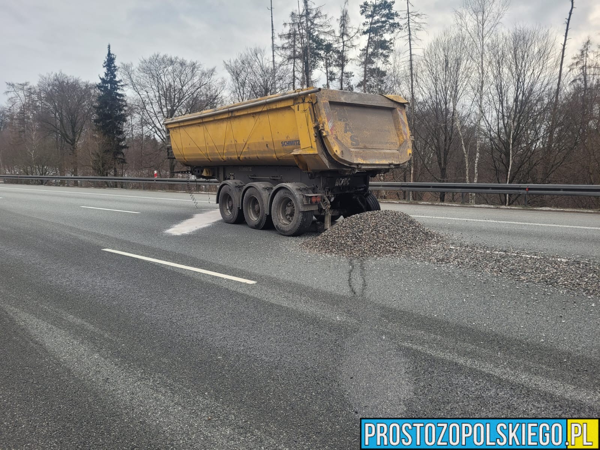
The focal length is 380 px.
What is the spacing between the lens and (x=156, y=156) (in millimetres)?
38594

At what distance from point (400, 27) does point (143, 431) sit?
26.8 meters

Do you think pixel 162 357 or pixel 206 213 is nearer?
pixel 162 357

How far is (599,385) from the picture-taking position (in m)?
2.73

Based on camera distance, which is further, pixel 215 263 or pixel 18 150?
pixel 18 150

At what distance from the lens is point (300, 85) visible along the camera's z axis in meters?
28.3

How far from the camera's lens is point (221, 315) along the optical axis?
4.08 m

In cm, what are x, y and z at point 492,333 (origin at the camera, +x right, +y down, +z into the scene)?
(178, 100, 355)

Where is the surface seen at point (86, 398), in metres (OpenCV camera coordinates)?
(-1.49, 1.21, 2.68)

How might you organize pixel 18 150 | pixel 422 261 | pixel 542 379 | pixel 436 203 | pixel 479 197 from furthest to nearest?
1. pixel 18 150
2. pixel 479 197
3. pixel 436 203
4. pixel 422 261
5. pixel 542 379

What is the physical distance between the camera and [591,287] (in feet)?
15.1

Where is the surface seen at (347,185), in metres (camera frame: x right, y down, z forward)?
(1.07, -0.87, 8.59)

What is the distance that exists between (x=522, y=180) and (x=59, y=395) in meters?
23.6

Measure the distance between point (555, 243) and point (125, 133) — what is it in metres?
39.9

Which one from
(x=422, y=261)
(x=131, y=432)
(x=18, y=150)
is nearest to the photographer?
(x=131, y=432)

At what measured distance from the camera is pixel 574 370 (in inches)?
115

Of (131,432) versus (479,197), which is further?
(479,197)

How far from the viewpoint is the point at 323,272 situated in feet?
18.4

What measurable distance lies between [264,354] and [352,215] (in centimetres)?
605

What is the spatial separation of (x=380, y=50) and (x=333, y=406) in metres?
27.9

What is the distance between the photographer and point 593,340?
133 inches

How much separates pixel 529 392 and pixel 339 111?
19.8 ft

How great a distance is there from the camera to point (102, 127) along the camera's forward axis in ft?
114
